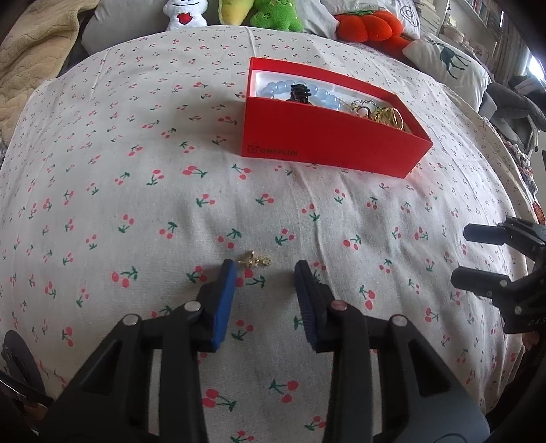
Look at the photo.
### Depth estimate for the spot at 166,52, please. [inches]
The depth is 10.0 inches.

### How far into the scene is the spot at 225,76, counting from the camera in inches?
Somewhere near 9.2 inches.

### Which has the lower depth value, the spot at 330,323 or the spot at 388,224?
It looks like the spot at 330,323 is nearer.

